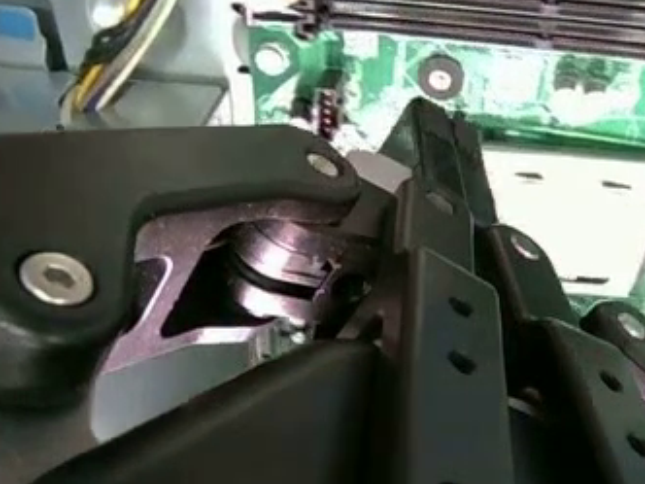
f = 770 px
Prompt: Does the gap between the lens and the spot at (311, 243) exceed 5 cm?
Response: yes

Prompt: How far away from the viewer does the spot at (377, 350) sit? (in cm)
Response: 9.4

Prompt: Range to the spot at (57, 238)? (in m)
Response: 0.081

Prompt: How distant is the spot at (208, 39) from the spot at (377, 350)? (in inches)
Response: 5.7

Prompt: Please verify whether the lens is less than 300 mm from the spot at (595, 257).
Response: yes

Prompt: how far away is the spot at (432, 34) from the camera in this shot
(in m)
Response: 0.185

